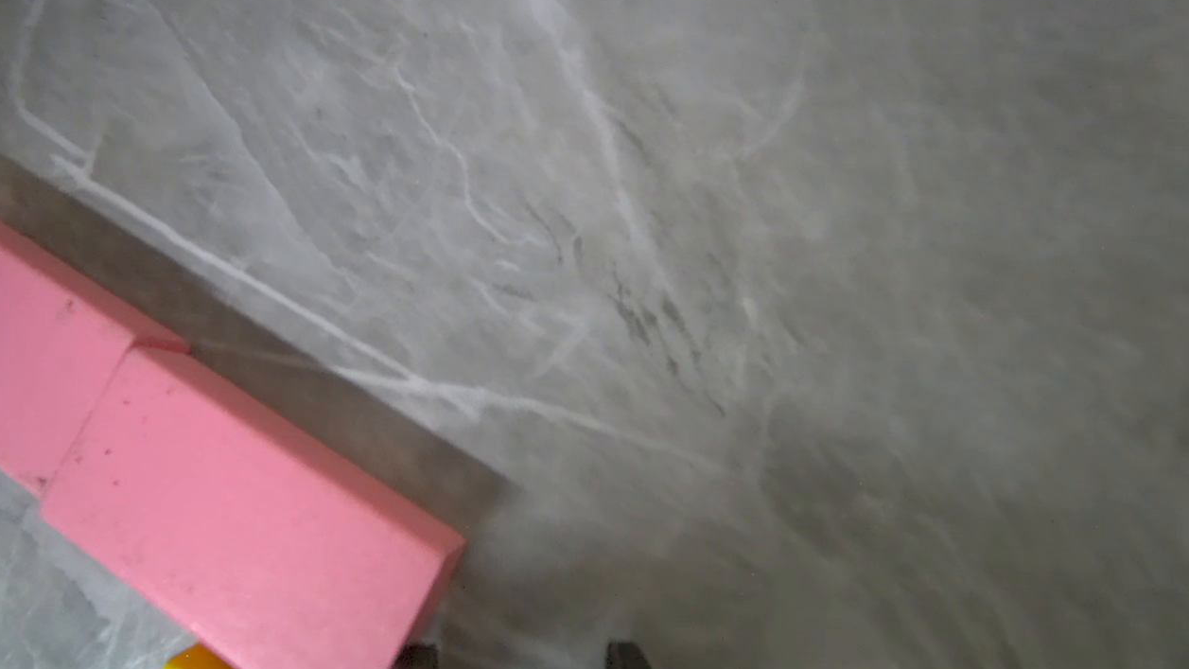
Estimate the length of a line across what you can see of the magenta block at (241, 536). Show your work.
Actual span ≈ 5.9 cm
Edge pixels: (82, 432), (403, 643)
Span in the image = √((403 − 82)² + (643 − 432)²) = 384 px
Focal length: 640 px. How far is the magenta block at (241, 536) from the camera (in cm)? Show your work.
Distance from the camera = focal length × actual span / span in the image = 640 × 5.9 / 384 = 9.8 cm
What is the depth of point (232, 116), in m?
0.123
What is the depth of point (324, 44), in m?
0.123
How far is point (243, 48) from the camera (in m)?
0.125
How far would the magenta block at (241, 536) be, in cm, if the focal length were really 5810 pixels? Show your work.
Distance from the camera = focal length × actual span / span in the image = 5810 × 5.9 / 384 = 89.3 cm
